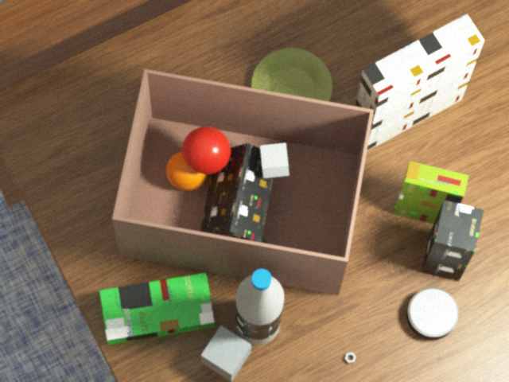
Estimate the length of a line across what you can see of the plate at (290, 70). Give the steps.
Real size ≈ 13.2 cm
Opposite edges: (257, 65), (331, 78)
Apparent size = √((331 − 257)² + (78 − 65)²) = 75 px
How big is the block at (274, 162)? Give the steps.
Real size ≈ 5.3 cm
Opposite edges: (273, 144), (276, 176)
Apparent size = √((276 − 273)² + (176 − 144)²) = 32 px
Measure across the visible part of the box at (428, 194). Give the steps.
Real size ≈ 10.1 cm
Opposite edges: (400, 187), (461, 202)
Apparent size = √((461 − 400)² + (202 − 187)²) = 63 px
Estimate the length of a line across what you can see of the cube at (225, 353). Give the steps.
Real size ≈ 7.0 cm
Opposite edges: (215, 370), (237, 335)
Apparent size = √((237 − 215)² + (370 − 335)²) = 41 px
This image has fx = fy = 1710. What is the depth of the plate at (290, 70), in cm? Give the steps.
Distance from the camera = focal length × real size ÷ apparent size = 1710 × 13.2 ÷ 75 = 301.0 cm
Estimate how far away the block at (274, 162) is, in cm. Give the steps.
Distance from the camera = focal length × real size ÷ apparent size = 1710 × 5.3 ÷ 32 = 283.2 cm
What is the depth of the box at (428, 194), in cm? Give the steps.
Distance from the camera = focal length × real size ÷ apparent size = 1710 × 10.1 ÷ 63 = 274.1 cm
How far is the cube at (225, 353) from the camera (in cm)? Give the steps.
Distance from the camera = focal length × real size ÷ apparent size = 1710 × 7.0 ÷ 41 = 292.0 cm
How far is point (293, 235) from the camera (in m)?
2.94
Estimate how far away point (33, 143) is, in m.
2.98
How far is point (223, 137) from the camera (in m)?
2.85
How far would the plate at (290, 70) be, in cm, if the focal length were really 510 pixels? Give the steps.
Distance from the camera = focal length × real size ÷ apparent size = 510 × 13.2 ÷ 75 = 89.8 cm
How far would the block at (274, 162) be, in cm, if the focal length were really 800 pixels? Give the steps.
Distance from the camera = focal length × real size ÷ apparent size = 800 × 5.3 ÷ 32 = 132.5 cm
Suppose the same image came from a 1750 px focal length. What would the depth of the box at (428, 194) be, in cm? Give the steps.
Distance from the camera = focal length × real size ÷ apparent size = 1750 × 10.1 ÷ 63 = 280.6 cm
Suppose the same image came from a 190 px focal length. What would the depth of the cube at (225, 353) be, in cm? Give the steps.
Distance from the camera = focal length × real size ÷ apparent size = 190 × 7.0 ÷ 41 = 32.4 cm
